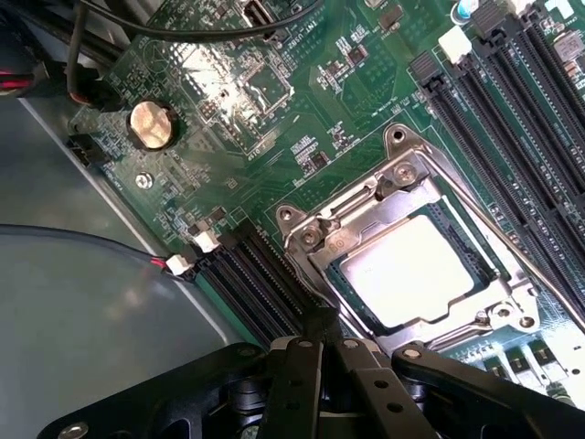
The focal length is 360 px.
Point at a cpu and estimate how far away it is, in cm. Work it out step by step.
Pixel: (411, 270)
Opposite edges: (366, 304), (452, 248)
Size in the image = sqrt((452 - 366)^2 + (304 - 248)^2) = 103 px
True size ≈ 4.2 cm
Depth = focal length * true size / size in the image = 360 * 4.2 / 103 = 14.7 cm
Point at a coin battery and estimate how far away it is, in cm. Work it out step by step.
Pixel: (151, 123)
Opposite edges: (140, 103), (165, 146)
Size in the image = sqrt((165 - 140)^2 + (146 - 103)^2) = 50 px
True size ≈ 2.1 cm
Depth = focal length * true size / size in the image = 360 * 2.1 / 50 = 15.1 cm
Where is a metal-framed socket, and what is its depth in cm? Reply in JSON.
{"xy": [307, 230], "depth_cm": 15.2}
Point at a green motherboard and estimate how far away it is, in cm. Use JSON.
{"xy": [228, 165], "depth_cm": 15.8}
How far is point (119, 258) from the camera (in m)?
0.160
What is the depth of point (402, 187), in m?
0.139
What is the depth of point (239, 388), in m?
0.099
